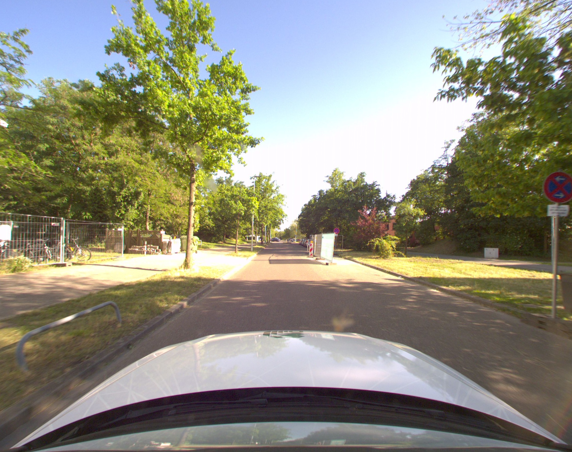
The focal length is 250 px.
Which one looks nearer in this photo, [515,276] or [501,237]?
[515,276]

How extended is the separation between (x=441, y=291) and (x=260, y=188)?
1101 inches

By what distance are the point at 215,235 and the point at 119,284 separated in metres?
38.2

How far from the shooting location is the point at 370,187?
36.6m

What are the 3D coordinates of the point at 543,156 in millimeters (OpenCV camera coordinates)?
(6281, -1663, 6281)

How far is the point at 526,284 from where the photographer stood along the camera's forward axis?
8.72 m

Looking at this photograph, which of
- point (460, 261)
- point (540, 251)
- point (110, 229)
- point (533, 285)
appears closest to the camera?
point (533, 285)

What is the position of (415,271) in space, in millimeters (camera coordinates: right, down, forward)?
(6200, 2168, 11936)

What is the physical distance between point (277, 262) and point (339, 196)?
25136mm

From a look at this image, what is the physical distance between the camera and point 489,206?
8117 millimetres

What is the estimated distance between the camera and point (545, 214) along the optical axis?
6429mm

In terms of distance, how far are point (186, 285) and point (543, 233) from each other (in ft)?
99.2

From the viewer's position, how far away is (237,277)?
9893 millimetres

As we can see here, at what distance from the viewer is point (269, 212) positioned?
4228 centimetres

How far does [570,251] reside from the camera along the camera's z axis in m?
23.4

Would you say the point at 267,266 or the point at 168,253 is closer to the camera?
the point at 267,266

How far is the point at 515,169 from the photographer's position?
22.1 ft

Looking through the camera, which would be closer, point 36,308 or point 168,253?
point 36,308

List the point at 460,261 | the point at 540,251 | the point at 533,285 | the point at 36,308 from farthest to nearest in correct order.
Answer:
the point at 540,251, the point at 460,261, the point at 533,285, the point at 36,308

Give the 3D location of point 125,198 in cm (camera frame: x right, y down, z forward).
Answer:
(-1321, -219, 1994)

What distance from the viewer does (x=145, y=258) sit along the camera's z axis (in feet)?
47.2

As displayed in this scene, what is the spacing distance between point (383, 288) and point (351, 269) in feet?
17.3

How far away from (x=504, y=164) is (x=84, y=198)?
26630mm
